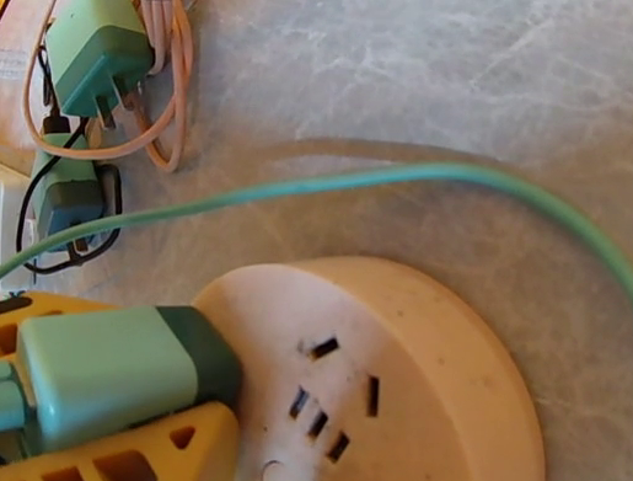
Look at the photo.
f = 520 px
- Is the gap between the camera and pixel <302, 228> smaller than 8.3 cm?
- Nope.
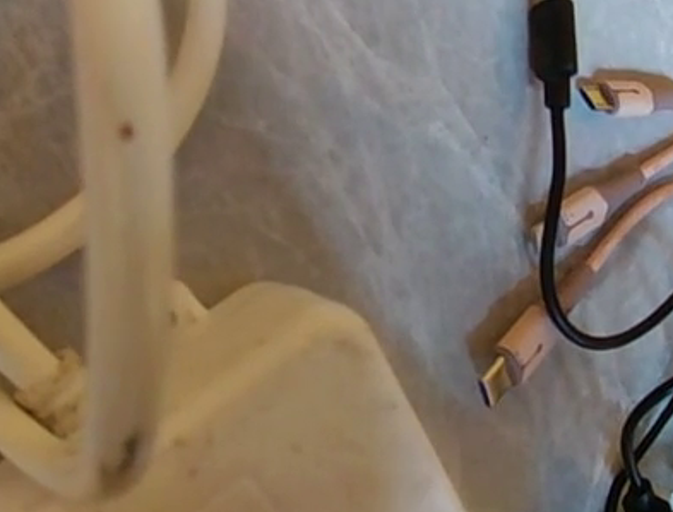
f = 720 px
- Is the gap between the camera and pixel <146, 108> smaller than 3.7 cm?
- Nope.
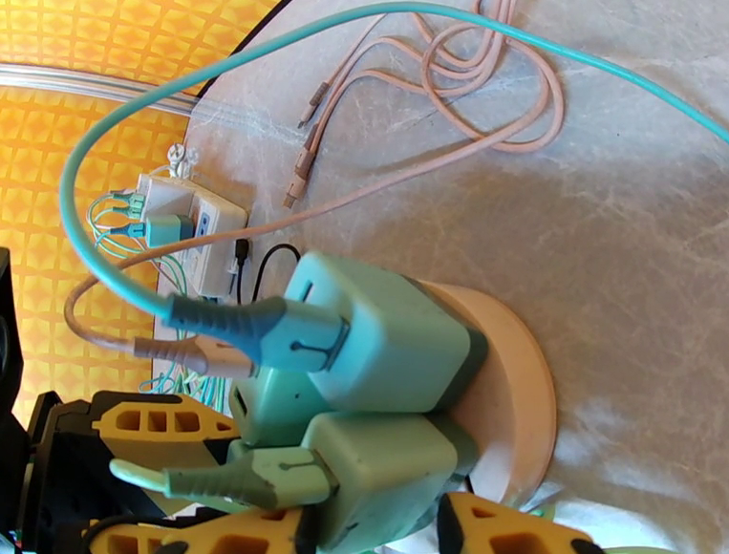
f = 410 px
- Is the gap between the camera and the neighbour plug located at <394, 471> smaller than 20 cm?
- Yep.
